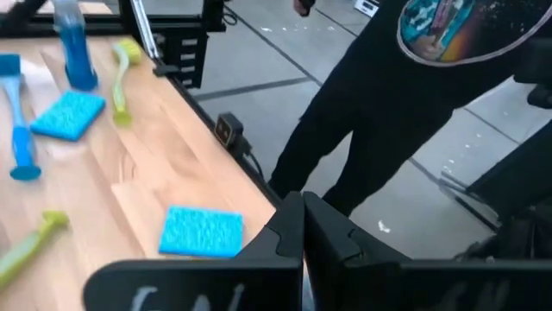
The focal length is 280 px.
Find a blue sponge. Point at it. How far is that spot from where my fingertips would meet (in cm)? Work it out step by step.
Where the fingertips would meet: pixel (304, 207), depth ≈ 11.0 cm
Blue sponge: pixel (202, 231), depth ≈ 37.6 cm
Ahead = object depth - fingertip depth = 37.6 - 11.0 = 26.6 cm
Right of the fingertips ≈ -11.3 cm
Down from the fingertips ≈ 8.0 cm
Straight-line distance = √(ahead² + right² + down²) = √(26.6² + (-11.3)² + 8.0²) = 30.0 cm
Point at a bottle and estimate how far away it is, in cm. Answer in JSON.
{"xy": [79, 72], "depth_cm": 49.0}
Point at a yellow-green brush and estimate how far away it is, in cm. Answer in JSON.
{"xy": [23, 251], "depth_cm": 29.8}
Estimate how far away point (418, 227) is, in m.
1.717
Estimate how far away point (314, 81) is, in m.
2.669
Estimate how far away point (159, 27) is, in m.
0.728
